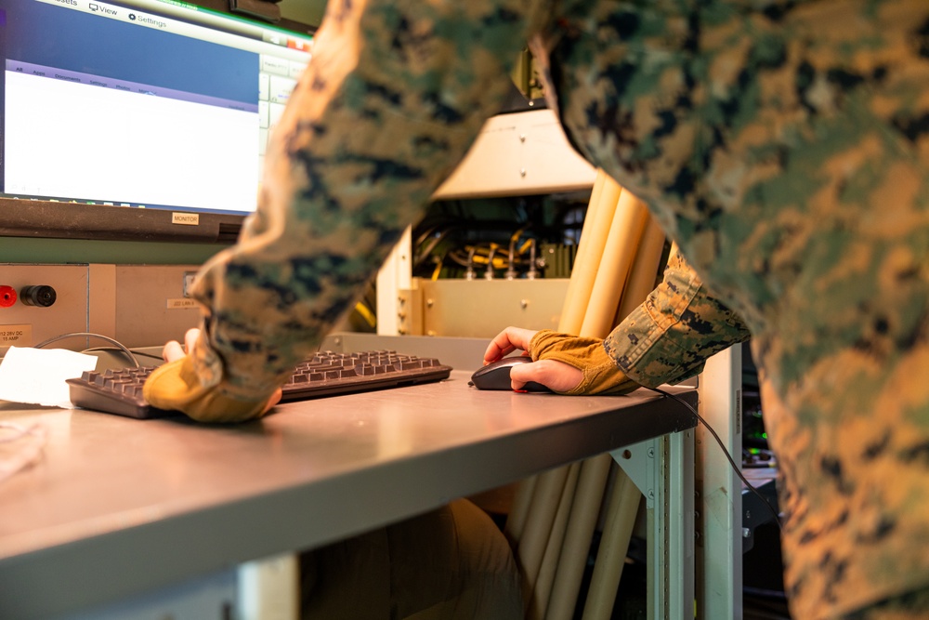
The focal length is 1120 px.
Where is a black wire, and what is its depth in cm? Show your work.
Position in the image: (725, 453)
Edge pixels: (656, 388), (780, 527)
Size in the image = √((780 - 656)² + (527 - 388)²) = 186 px
Real size ≈ 23.3 cm
Distance = focal length × real size / size in the image = 1120 × 23.3 / 186 = 140.3 cm
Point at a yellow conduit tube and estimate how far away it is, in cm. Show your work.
Position in the image: (570, 323)
Edge pixels: (520, 562), (607, 175)
Size in the image = √((607 - 520)² + (562 - 175)²) = 397 px
Real size ≈ 53.4 cm
Distance = focal length × real size / size in the image = 1120 × 53.4 / 397 = 150.6 cm
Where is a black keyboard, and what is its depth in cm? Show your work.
Position in the image: (295, 389)
Edge pixels: (72, 395), (449, 367)
Size in the image = √((449 - 72)² + (395 - 367)²) = 378 px
Real size ≈ 42.1 cm
Distance = focal length × real size / size in the image = 1120 × 42.1 / 378 = 124.7 cm
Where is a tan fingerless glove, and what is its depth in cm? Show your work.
Position in the image: (195, 395)
Edge pixels: (147, 379), (259, 416)
Size in the image = √((259 - 147)² + (416 - 379)²) = 118 px
Real size ≈ 11.1 cm
Distance = focal length × real size / size in the image = 1120 × 11.1 / 118 = 105.4 cm
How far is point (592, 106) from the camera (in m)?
0.890
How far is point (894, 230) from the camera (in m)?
0.818
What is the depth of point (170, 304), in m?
1.617
